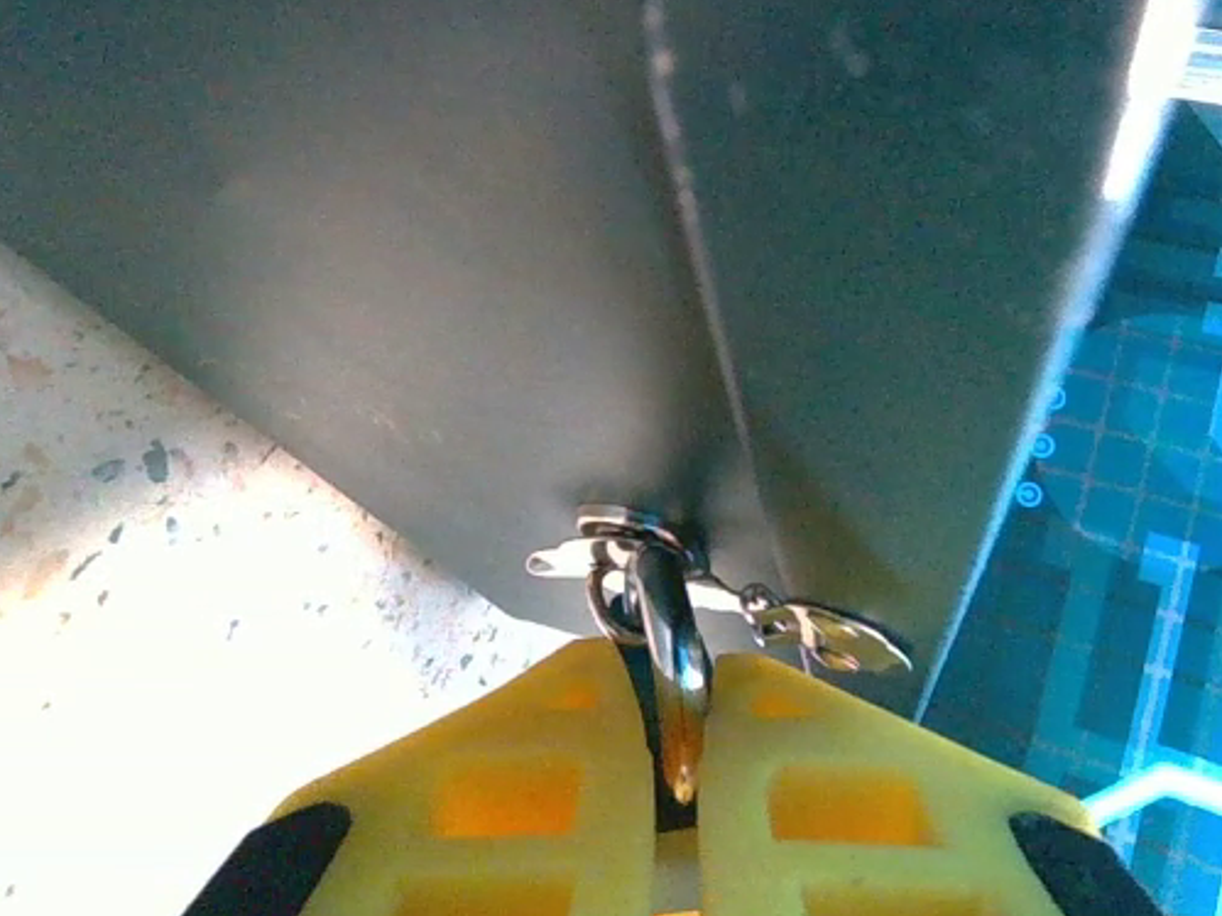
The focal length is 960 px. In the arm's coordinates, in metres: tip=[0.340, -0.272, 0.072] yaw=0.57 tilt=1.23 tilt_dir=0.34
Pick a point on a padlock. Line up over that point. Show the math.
Padlock: pixel (669, 613)
Spot straight below the gripper: (195, 534)
Gap right in the picture ≈ -0.001 m
Gap up in the picture ≈ 0.016 m, after correcting for the viewing angle (in raw pixels, the point is below the landing spot)
Picture right, in the arm's axes = (cos(yaw), sin(yaw)) = (cos(0.57), sin(0.57)) = (0.842, 0.540)
Picture up, in the arm's axes = (-sin(yaw), cos(yaw)) = (-0.540, 0.842)
Move = gap right × picture right + gap up × picture up = -0.001 × (0.842, 0.540) + 0.016 × (-0.540, 0.842) = (-0.009, 0.013) m
Goal = tip + move = (0.340, -0.272) + (-0.009, 0.013) = (0.331, -0.259) m
Length of the move = √((-0.009)² + 0.013²) = 0.016 m
Lined up before the move (within 0.02 m)? 0.016 < 0.02, so yes
